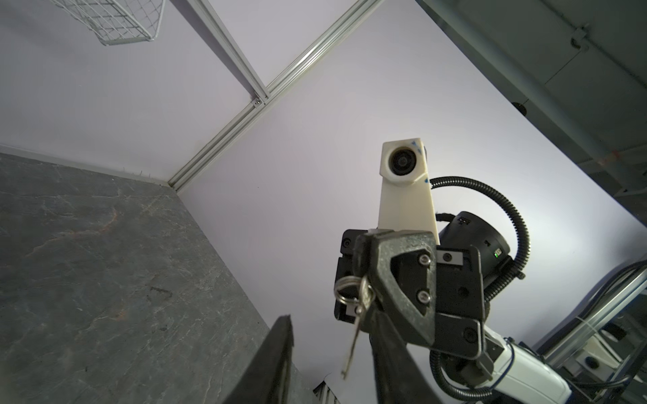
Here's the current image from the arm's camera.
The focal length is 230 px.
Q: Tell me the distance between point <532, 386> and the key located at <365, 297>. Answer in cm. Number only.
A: 38.1
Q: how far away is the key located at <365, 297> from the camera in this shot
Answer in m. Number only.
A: 0.103
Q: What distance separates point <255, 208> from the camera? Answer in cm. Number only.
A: 70.8
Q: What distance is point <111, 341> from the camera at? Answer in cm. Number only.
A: 30.7
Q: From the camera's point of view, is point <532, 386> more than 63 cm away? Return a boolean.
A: false
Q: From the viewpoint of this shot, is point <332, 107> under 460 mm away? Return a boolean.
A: false
